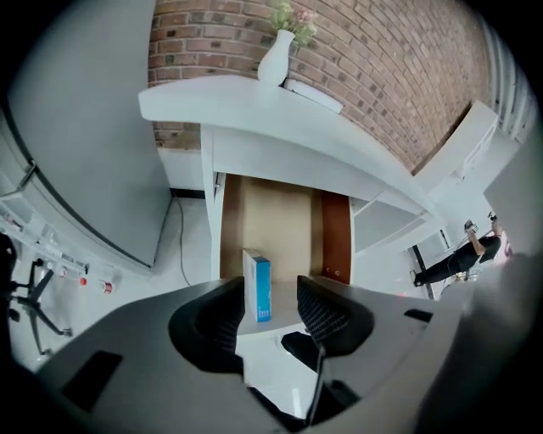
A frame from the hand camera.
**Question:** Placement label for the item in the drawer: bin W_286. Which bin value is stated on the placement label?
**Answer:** W_286

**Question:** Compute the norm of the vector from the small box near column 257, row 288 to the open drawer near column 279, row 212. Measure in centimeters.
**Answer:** 21.3

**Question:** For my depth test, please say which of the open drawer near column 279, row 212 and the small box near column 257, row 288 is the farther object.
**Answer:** open drawer

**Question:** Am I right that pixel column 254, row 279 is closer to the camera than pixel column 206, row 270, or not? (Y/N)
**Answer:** Y

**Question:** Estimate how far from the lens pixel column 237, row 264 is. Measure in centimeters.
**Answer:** 28.6

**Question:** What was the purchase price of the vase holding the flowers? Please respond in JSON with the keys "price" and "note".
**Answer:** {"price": null, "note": "The price cannot be determined from the photo."}

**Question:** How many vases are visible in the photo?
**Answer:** One vase.

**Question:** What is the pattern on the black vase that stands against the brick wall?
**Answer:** The vase is white, not black.

